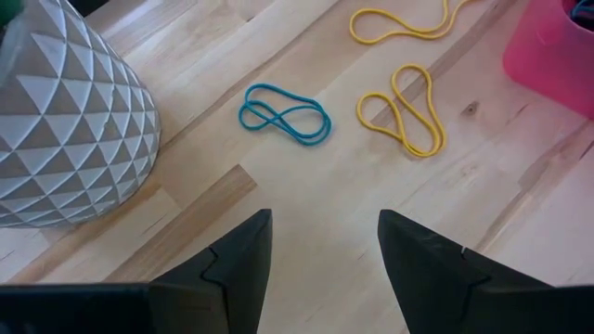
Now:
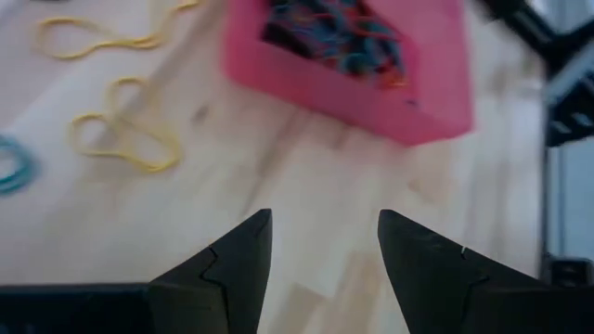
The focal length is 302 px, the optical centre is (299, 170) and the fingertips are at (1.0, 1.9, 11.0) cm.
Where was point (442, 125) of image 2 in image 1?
out of view
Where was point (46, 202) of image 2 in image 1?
[331, 161]
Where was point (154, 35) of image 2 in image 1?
[439, 27]
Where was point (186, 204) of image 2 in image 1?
[439, 196]
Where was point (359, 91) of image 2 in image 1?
out of view
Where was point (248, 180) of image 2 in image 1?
[509, 189]
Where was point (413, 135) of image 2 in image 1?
out of view
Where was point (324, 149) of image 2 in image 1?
out of view
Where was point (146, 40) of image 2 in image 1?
[431, 31]
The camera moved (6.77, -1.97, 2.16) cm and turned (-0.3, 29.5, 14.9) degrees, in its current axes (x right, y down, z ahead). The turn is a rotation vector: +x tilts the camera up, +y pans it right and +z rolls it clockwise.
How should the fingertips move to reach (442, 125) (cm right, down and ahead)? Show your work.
In image 1: out of view, so can't triangulate
Estimated depth ≈ 28.8 cm
Right of the camera = (x - centre x) × depth / focal length = (442 - 299) × 28.8 / 302 = 13.6 cm
Down from the camera = (y - centre y) × depth / focal length = (125 - 170) × 28.8 / 302 = -4.3 cm
Offset = (right, down, depth) - fingertips = (13.6, -4.3, 28.8) - (1.0, 1.9, 11.0) = (12.6, -6.2, 17.8) cm
Would closing now pinch that exact spot? no
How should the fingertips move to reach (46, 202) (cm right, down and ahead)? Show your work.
In image 1: (331, 161)
Lens distortion: small
Without the rotation = (331, 161) rotated by (0.3, -29.5, -14.9) degrees = (166, 172)
Parallax in x = 166 - 46 = 120 px
Pixels from centre = 166 - 299 = -133 px
Depth = (focal length × move right - pixels from centre × move ahead) / parallax = (302 × 6.77 - (-133) × 2.16) / 120 = (2044.54 - (-287.28)) / 120 = 2331.82 / 120 = 19.4 cm
Right of the camera ≈ -16.5 cm
Down from the camera ≈ 2.1 cm
Offset = (right, down, depth) - fingertips = (-16.5, 2.1, 19.4) - (1.0, 1.9, 11.0) = (-17.5, 0.2, 8.4) cm
Would closing now pinch that exact spot? no
